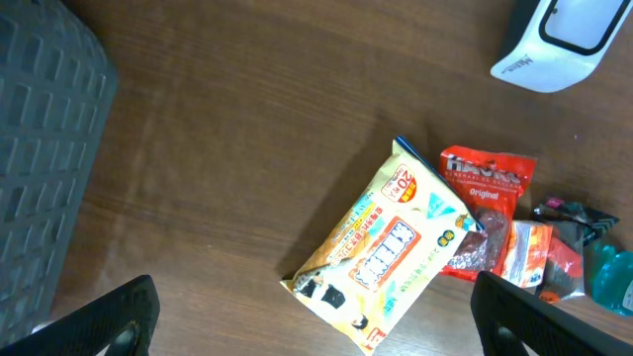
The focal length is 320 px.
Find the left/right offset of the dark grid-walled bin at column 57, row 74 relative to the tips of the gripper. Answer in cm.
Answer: left by 19
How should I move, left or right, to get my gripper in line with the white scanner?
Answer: right
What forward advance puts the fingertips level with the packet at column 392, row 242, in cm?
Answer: 21
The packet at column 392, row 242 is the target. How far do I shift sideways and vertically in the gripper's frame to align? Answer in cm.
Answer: right by 8; down by 14
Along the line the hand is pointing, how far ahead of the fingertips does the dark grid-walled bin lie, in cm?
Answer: 18
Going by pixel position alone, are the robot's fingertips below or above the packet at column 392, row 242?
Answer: below
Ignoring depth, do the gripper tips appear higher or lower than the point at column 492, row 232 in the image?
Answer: lower
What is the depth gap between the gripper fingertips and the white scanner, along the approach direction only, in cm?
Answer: 29
